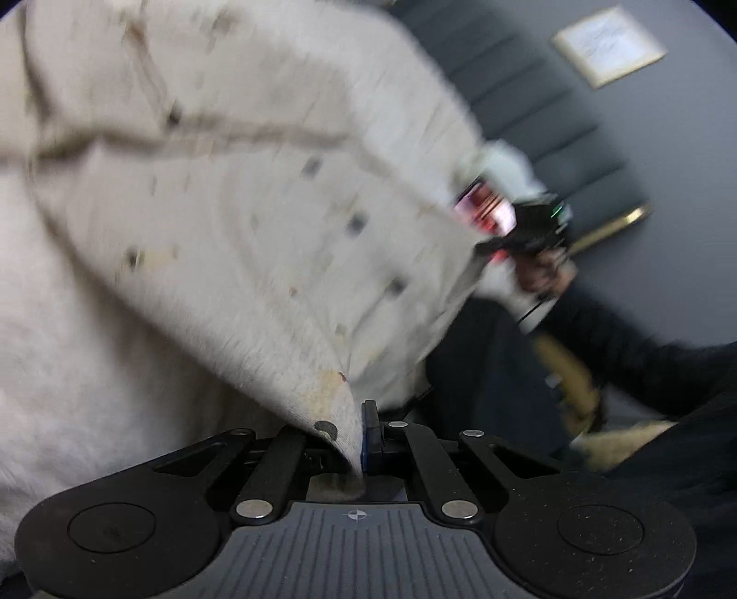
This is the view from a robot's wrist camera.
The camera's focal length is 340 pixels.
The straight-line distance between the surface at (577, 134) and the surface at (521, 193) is 589 millimeters.
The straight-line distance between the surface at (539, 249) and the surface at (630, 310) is 1111 millimeters.
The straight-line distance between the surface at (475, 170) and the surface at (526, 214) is 675 millimeters.
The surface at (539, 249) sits 393 millimeters from the camera.
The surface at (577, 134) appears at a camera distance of 1087 millimeters.
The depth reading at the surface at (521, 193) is 957 millimeters.
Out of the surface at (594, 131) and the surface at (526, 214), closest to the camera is the surface at (526, 214).
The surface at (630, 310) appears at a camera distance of 1078 millimeters.
